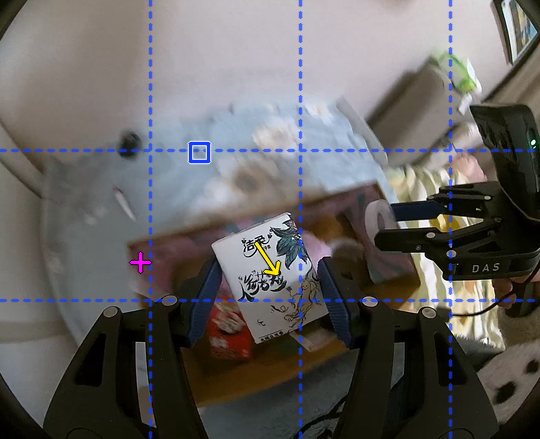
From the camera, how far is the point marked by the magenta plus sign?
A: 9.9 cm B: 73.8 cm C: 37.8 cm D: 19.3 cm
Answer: D: 19.3 cm
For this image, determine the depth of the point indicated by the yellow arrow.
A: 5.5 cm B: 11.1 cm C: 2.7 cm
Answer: B: 11.1 cm
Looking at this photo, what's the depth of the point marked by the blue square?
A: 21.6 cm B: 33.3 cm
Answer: B: 33.3 cm
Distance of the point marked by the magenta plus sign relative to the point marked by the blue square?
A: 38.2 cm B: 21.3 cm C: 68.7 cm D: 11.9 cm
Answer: B: 21.3 cm
